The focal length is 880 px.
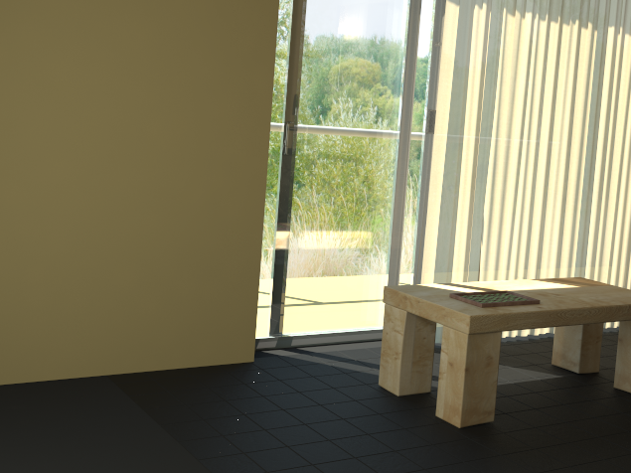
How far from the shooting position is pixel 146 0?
328cm

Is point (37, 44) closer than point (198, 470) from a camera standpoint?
No

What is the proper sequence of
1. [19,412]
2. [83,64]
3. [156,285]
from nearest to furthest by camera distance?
[19,412]
[83,64]
[156,285]

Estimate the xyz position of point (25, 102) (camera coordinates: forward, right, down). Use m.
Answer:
(3.11, -1.03, -0.48)

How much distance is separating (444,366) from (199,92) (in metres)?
1.40

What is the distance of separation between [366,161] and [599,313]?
128 cm

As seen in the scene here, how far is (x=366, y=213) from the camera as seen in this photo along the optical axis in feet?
13.6

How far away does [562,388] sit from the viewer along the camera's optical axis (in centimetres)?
372

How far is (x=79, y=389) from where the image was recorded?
3.26 metres

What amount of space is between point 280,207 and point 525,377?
1.29 metres

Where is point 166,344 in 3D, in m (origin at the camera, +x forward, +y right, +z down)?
(3.55, -0.59, 0.43)

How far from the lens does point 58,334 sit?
10.9ft

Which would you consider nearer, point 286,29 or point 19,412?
point 19,412

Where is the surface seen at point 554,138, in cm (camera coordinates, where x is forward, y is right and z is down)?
(442, 121, -49)

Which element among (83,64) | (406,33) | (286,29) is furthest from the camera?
(406,33)

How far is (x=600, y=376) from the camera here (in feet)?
12.9

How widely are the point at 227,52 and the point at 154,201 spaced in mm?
660

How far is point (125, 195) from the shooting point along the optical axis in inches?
132

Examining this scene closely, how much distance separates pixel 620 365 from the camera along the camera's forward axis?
375 cm

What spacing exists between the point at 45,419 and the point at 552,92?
2863 millimetres

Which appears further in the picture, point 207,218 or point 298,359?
point 298,359

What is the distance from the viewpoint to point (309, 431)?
3.00 m

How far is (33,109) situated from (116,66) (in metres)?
0.35
